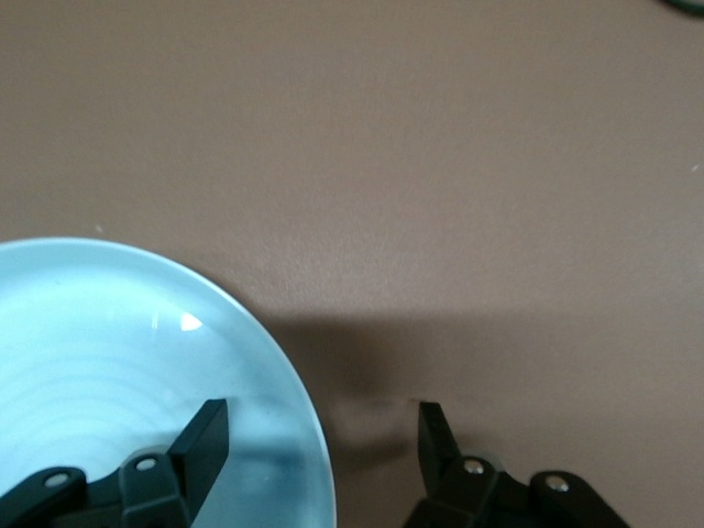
> Find a plate and give the pixel.
x=111, y=352
> Compute the depth of the tape at pixel x=666, y=352 in camera coordinates. [mm]
The camera can't see the tape from here.
> Please tell me whether pixel x=54, y=264 or pixel x=220, y=37 is farther from the camera.
Pixel x=220, y=37
> Any idea how far pixel x=646, y=435 is from pixel x=451, y=400 (mm)?
76 millimetres
